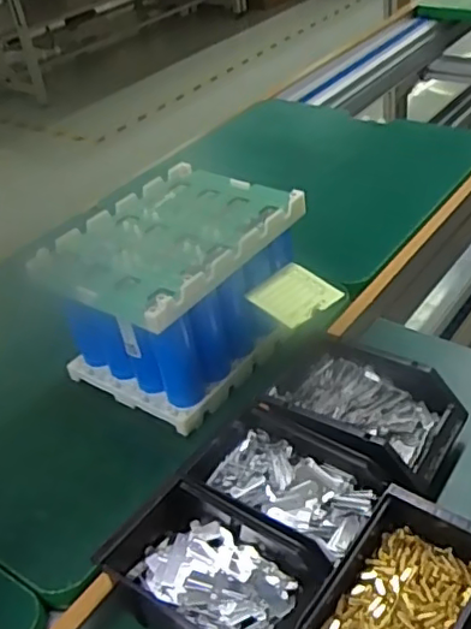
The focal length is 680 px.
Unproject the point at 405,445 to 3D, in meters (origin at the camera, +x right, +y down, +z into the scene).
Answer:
(0.163, 0.125, 0.624)

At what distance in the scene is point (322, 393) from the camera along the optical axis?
2.242ft

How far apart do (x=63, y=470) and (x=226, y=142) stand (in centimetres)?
81.8

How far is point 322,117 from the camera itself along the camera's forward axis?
130.7cm

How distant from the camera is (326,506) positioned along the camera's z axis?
59.8cm

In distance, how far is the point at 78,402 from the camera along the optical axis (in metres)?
0.715

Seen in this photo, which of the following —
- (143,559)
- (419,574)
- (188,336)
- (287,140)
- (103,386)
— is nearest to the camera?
(419,574)

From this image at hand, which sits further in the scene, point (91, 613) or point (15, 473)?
point (15, 473)

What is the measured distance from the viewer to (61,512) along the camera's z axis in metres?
0.643

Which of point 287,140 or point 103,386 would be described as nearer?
point 103,386

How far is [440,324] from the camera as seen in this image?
4.302ft

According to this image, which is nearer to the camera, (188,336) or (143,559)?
(143,559)

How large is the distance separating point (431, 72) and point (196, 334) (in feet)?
4.663

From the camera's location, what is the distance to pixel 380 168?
131.4 cm

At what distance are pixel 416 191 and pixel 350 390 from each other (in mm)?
739

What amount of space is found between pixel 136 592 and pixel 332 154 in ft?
3.176

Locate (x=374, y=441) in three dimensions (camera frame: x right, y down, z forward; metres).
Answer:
(0.127, 0.116, 0.598)

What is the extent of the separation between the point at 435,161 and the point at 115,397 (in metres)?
0.844

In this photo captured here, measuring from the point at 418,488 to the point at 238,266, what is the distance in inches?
10.67

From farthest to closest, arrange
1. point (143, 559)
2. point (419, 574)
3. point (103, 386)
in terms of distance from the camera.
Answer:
1. point (103, 386)
2. point (143, 559)
3. point (419, 574)

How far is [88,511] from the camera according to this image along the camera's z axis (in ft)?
2.109

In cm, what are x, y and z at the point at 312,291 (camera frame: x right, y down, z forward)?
(8.4, -2.3, 71.3)

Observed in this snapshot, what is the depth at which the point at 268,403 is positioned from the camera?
67.1 centimetres
